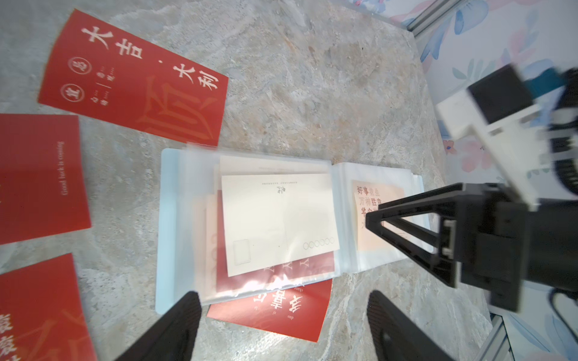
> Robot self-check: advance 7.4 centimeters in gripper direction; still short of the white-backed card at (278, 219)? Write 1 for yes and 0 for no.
1
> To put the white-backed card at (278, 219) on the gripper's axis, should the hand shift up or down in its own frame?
Down
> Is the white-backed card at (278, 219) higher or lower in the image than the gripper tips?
Higher
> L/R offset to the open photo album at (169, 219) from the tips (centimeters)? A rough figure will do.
Left: 11 centimeters
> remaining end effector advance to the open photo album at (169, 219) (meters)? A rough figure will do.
0.10 meters
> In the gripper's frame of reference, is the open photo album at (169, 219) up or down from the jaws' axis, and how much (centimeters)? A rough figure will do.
Down: 3 centimeters
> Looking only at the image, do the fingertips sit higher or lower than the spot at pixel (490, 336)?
Higher
